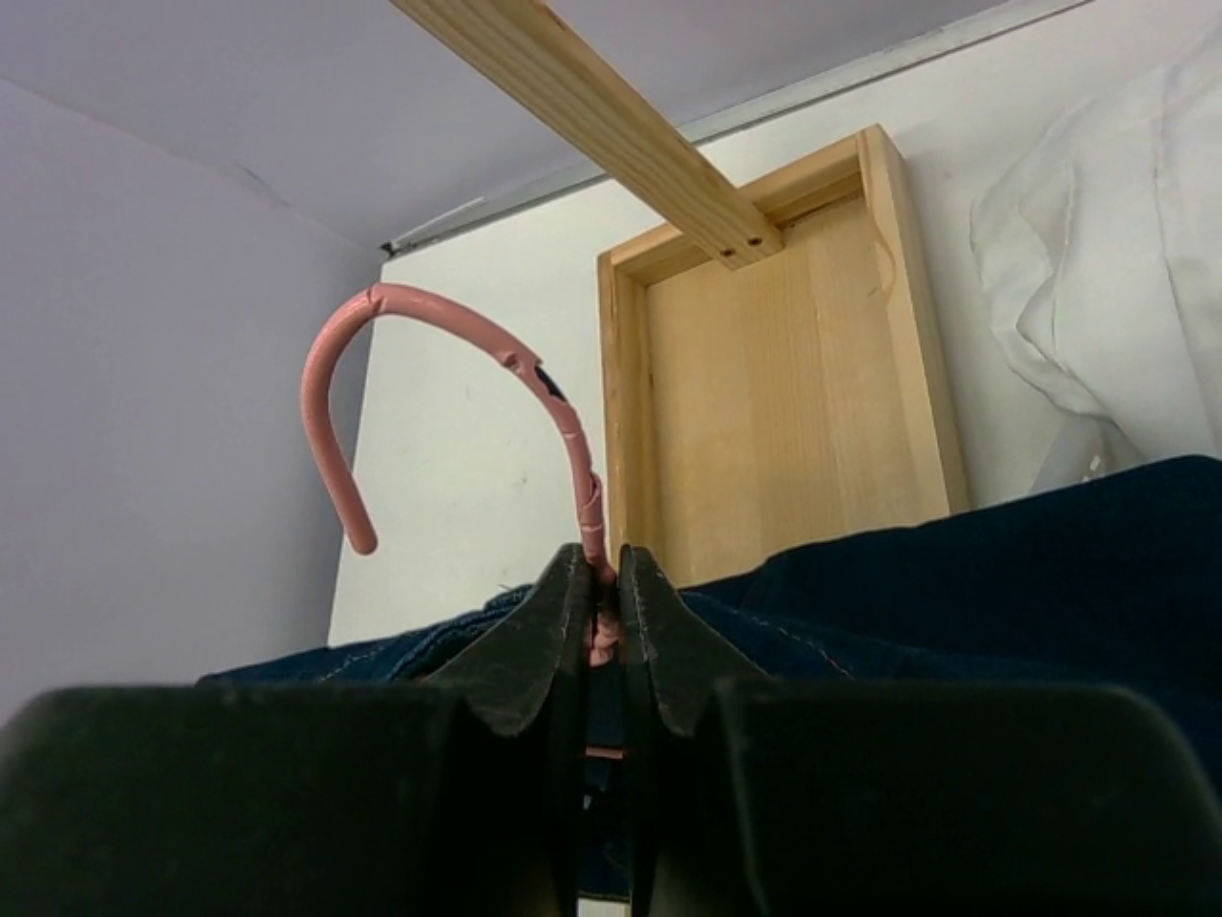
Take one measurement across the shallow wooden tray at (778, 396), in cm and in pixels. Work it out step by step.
Actual span ≈ 24.0 cm
Edge pixels: (604, 389), (934, 326)
Apparent span = √((934 - 604)² + (389 - 326)²) = 336 px
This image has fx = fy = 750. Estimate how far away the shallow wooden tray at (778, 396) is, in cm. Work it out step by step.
Depth = focal length · actual span / apparent span = 750 · 24.0 / 336 = 53.6 cm
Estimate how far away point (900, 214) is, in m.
0.461
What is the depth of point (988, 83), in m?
0.484
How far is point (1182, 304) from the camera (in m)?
0.284
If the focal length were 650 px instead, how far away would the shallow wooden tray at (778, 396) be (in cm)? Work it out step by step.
Depth = focal length · actual span / apparent span = 650 · 24.0 / 336 = 46.4 cm
